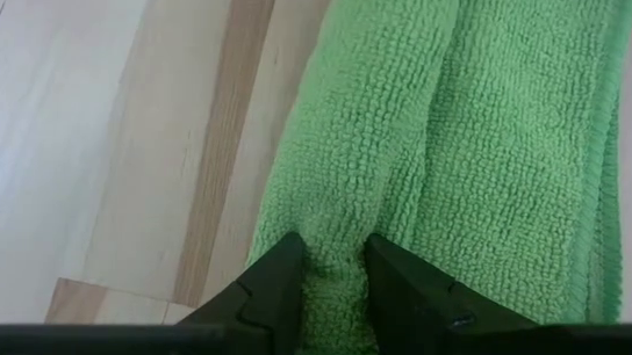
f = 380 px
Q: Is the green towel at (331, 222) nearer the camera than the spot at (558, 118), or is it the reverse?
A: The green towel at (331, 222) is closer to the camera.
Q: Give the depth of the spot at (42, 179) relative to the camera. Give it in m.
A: Around 0.121 m.
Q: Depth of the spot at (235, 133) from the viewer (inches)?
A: That's 5.2 in.
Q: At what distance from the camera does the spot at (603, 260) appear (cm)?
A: Around 13.2 cm.
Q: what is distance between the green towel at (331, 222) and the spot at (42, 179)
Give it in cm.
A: roughly 9.8 cm
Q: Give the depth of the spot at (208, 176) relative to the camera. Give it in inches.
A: That's 5.0 in.
